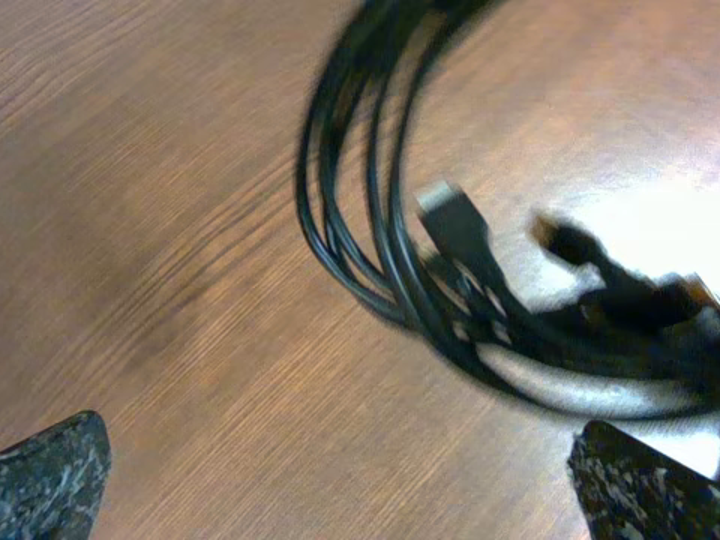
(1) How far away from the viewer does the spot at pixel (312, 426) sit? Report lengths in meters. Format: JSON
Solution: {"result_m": 0.291}
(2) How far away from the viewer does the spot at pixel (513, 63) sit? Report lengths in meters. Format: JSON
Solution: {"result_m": 0.360}
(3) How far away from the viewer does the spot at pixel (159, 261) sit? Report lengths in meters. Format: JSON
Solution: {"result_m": 0.298}
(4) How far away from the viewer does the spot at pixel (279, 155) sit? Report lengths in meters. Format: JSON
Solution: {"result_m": 0.322}
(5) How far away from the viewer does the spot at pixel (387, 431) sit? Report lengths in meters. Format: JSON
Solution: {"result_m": 0.296}
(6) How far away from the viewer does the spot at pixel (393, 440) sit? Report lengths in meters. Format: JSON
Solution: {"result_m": 0.295}
